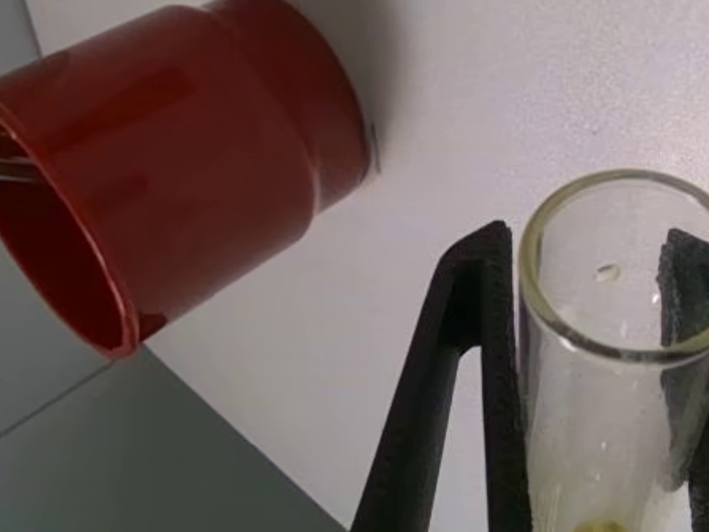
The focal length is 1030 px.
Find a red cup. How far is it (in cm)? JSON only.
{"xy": [183, 124], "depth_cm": 26.5}
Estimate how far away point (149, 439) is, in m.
0.680
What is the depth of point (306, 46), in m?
0.294
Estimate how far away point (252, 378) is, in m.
0.500
